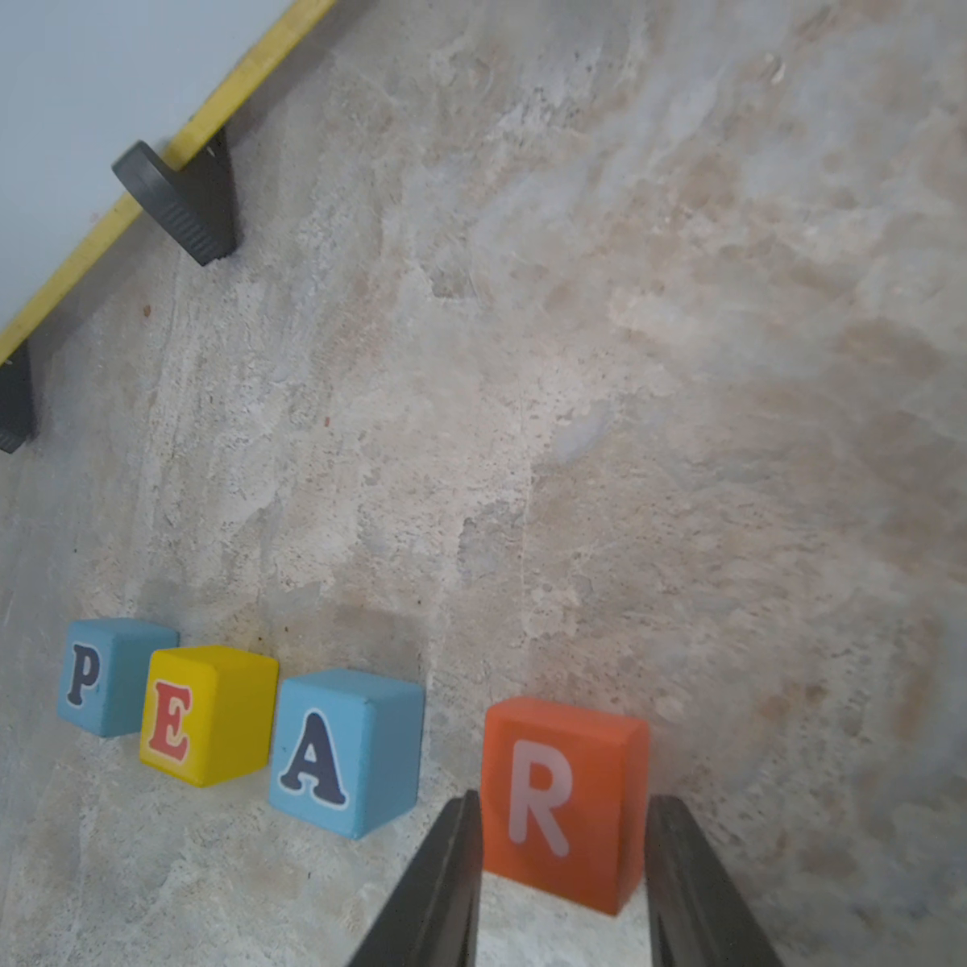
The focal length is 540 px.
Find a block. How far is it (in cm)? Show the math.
Pixel: (353, 716)
Opposite edges: (273, 745), (419, 762)
Size in pixels = sqrt((419 - 273)^2 + (762 - 745)^2) = 147 px
Physical size ≈ 3.5 cm
Distance = focal length * physical size / size in pixels = 540 * 3.5 / 147 = 12.9 cm
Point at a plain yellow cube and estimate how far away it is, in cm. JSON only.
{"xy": [207, 720], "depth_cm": 14.7}
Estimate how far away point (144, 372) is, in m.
0.208
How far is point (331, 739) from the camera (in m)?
0.125
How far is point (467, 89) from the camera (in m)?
0.149
